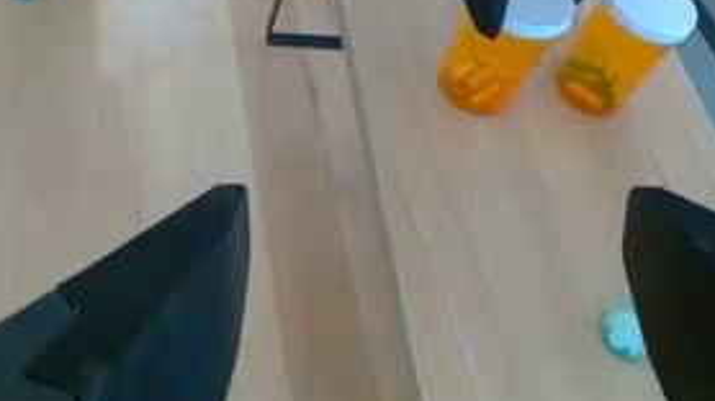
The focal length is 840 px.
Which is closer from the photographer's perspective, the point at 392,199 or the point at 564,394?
the point at 564,394

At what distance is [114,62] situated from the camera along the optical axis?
547 millimetres

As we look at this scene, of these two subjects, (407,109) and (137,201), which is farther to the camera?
(137,201)

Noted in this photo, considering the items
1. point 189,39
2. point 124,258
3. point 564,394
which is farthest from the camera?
point 189,39

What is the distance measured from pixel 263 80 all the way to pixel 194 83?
0.05 metres

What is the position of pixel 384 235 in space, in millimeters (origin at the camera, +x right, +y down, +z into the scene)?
(11, 14, 354)

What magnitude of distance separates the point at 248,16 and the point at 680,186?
33.2cm

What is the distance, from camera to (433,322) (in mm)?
334

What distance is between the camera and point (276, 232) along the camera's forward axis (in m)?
0.51

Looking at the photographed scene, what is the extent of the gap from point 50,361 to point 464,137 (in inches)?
13.29

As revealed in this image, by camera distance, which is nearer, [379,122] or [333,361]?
[379,122]

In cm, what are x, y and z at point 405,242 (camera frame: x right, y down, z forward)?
(2.0, 1.7, 35.1)

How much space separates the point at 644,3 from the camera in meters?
0.39

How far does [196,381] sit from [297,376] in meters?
0.38

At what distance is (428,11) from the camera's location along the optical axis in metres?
0.43

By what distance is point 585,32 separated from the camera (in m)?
0.41

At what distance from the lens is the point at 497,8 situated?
1.113 feet

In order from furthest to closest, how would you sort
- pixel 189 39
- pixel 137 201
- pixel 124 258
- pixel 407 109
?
pixel 189 39 → pixel 137 201 → pixel 407 109 → pixel 124 258

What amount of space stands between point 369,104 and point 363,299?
5.96 inches

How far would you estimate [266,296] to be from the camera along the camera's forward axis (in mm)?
483

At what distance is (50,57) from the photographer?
53.3cm

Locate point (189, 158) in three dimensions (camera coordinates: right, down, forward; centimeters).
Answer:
(-10.5, -2.7, 52.0)

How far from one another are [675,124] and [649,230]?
36.6cm
